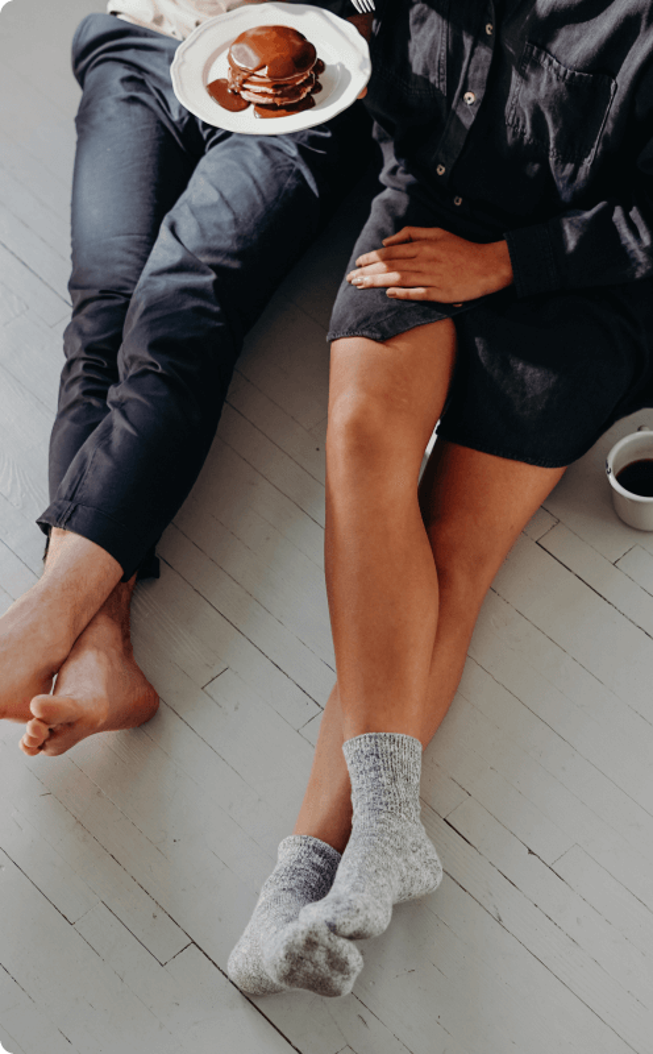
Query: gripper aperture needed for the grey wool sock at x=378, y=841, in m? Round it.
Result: 0.1
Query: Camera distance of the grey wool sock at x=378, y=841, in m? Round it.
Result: 1.4
